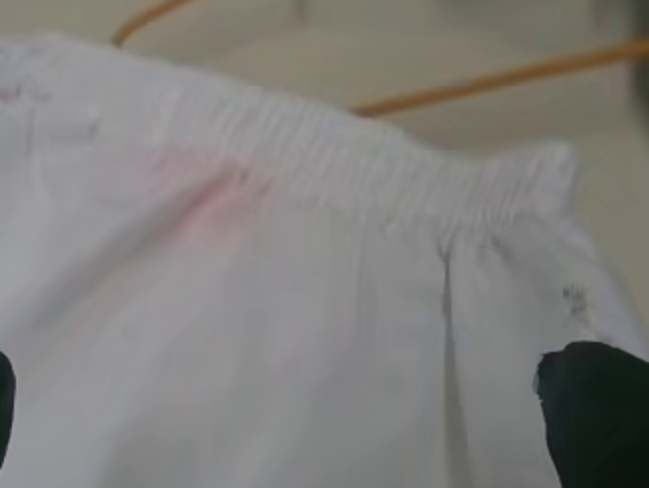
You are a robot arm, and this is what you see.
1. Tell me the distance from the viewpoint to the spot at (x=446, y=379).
18.5 centimetres
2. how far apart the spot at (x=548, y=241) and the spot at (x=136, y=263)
10.9 centimetres
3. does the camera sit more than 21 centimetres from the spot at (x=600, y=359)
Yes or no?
no
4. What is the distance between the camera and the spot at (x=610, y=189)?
22.7 centimetres
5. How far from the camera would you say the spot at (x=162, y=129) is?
25.3 centimetres
